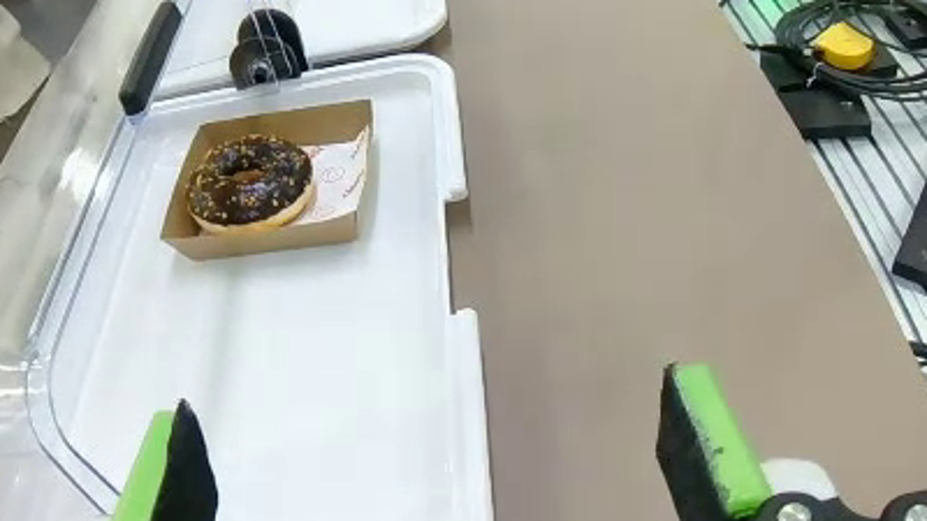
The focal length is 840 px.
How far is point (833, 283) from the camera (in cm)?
43.9
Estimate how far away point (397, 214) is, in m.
0.569
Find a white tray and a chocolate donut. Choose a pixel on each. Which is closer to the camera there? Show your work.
White tray: pixel (323, 367), depth ≈ 48.3 cm
Chocolate donut: pixel (251, 184), depth ≈ 58.8 cm
Depths: 48.3 < 58.8
Closer to the camera: white tray
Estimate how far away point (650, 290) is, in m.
0.473
